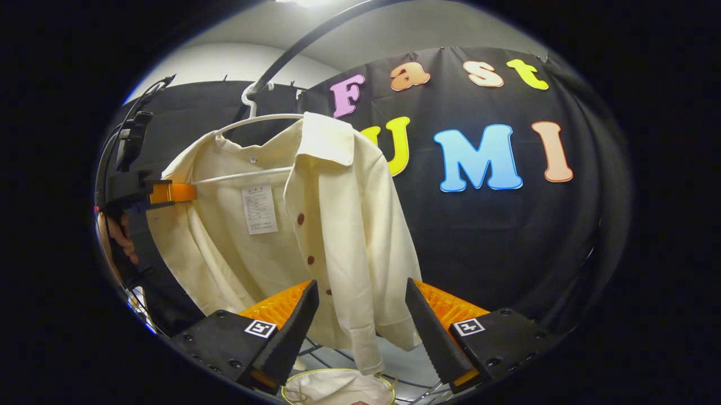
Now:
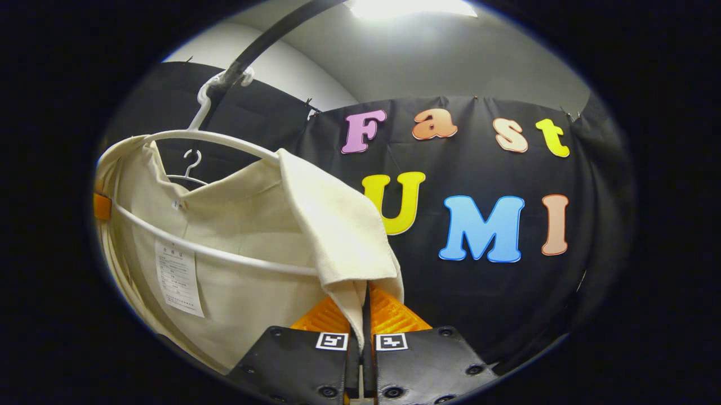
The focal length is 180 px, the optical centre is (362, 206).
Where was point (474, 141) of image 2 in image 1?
[448, 83]
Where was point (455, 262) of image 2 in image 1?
[458, 193]
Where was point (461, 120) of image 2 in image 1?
[432, 68]
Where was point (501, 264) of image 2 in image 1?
[504, 191]
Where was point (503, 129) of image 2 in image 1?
[474, 69]
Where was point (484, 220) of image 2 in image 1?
[476, 149]
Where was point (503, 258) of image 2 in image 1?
[504, 185]
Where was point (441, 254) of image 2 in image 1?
[442, 187]
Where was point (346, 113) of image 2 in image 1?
[329, 84]
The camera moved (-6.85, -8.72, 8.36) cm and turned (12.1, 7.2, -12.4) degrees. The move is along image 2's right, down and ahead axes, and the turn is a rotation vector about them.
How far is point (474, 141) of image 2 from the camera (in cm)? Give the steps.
Same point in image 1: (448, 83)
Lens distortion: too large to triangulate
Depth by eye ~ 65.1 cm
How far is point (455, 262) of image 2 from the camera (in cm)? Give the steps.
Same point in image 1: (458, 193)
Lens distortion: too large to triangulate
Depth by eye ~ 58.5 cm
